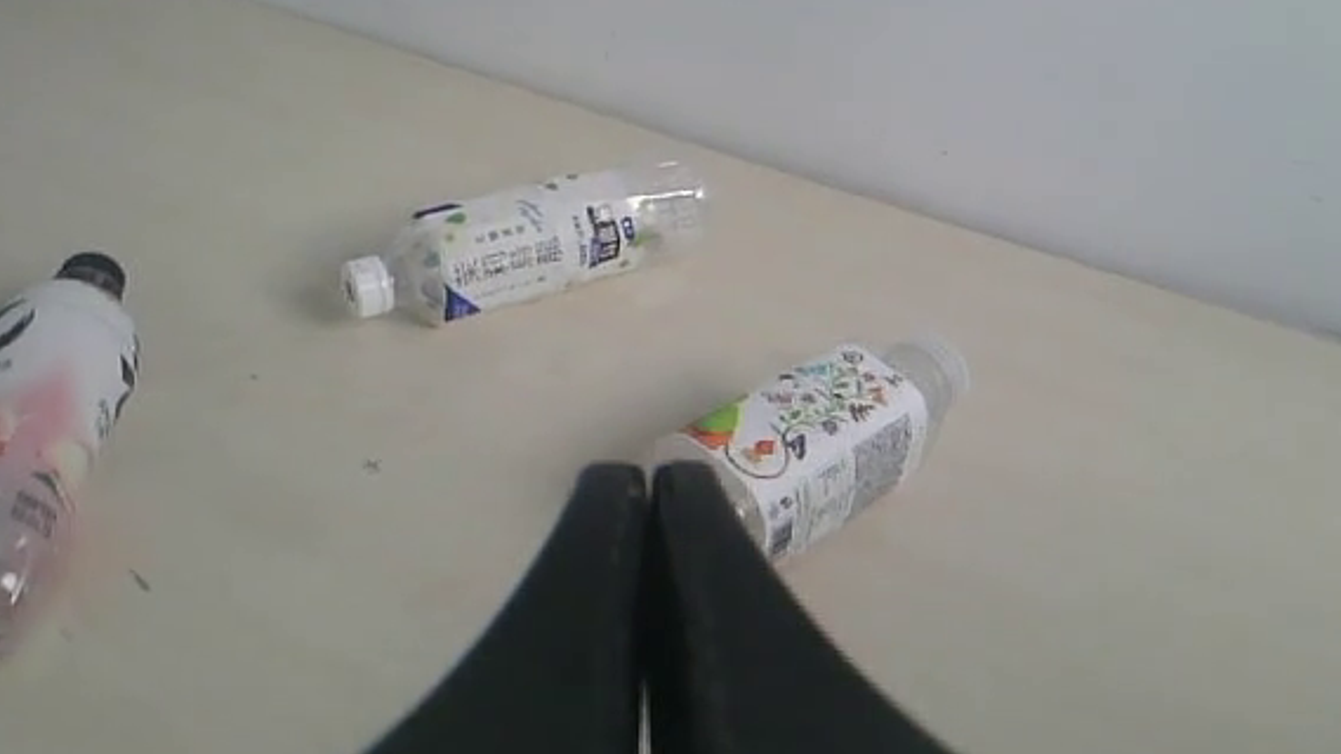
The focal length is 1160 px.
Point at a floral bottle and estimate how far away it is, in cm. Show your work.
Position in the image: (823, 434)
Endpoints: (782, 374), (859, 511)
Apparent size = √((859 − 782)² + (511 − 374)²) = 157 px
True size ≈ 6.8 cm
Depth = focal length × true size / apparent size = 1160 × 6.8 / 157 = 50.2 cm
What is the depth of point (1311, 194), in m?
0.688
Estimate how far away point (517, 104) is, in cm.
86.3
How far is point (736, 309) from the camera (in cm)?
67.3
